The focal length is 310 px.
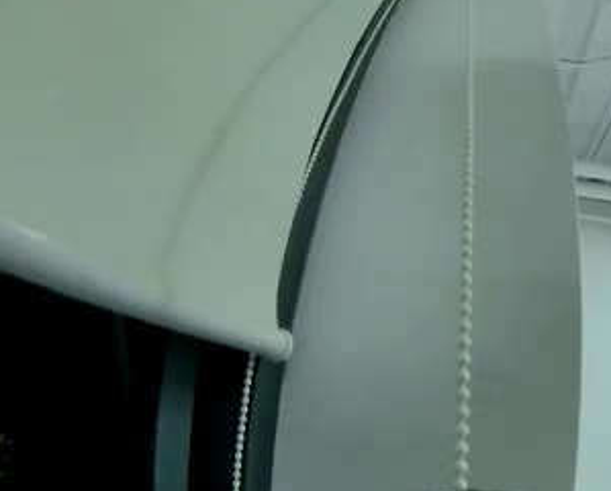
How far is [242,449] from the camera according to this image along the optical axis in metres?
0.19

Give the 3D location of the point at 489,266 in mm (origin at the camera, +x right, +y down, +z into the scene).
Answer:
(135, 10, 207)

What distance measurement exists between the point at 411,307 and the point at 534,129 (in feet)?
0.72

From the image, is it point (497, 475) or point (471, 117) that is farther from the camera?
point (471, 117)

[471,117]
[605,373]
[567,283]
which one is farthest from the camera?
[605,373]

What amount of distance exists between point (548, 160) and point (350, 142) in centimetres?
19.1

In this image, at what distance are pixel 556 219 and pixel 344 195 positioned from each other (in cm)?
18.6

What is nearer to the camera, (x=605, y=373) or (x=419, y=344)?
(x=419, y=344)

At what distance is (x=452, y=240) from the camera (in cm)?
23.0

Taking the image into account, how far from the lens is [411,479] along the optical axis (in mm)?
159

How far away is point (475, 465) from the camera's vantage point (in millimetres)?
144

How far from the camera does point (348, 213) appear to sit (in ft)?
0.92

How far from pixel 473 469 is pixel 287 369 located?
15.9cm

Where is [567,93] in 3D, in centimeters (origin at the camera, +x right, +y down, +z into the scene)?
(120.7, -92.2, 124.7)

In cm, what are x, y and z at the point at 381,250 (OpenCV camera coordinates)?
(5.9, 0.3, 25.1)

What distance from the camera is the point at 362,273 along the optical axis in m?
0.25

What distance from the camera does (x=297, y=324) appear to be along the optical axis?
9.86 inches

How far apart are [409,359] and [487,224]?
5.03 inches

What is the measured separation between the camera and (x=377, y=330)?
22.1 cm

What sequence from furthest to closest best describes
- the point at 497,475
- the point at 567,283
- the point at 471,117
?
the point at 471,117, the point at 567,283, the point at 497,475

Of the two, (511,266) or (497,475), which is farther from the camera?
(511,266)

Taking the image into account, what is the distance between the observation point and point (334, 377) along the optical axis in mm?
218

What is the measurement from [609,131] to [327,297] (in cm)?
203.1
